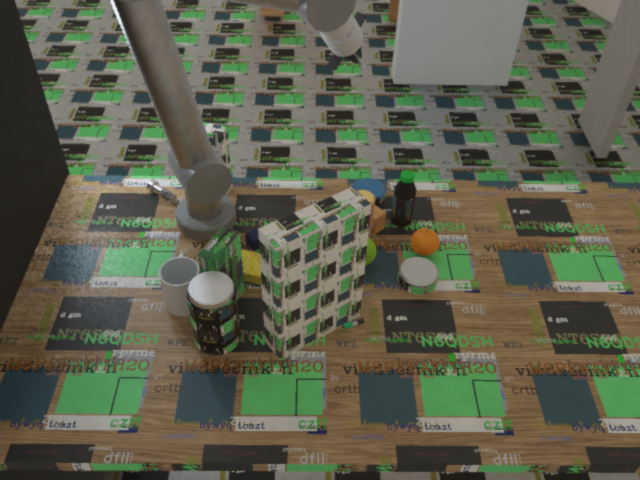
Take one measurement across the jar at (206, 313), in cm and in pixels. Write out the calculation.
True size ≈ 8.6 cm
Endpoints: (190, 315), (237, 310)
Size in pixels = √((237 − 190)² + (315 − 310)²) = 47 px
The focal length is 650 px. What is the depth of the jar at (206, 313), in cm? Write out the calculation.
Depth = focal length × true size / size in pixels = 650 × 8.6 / 47 = 118.9 cm
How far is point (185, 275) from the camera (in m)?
1.34
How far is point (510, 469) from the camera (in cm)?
111.8
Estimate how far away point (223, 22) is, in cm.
406.5
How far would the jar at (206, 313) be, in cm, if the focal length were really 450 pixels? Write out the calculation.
Depth = focal length × true size / size in pixels = 450 × 8.6 / 47 = 82.3 cm
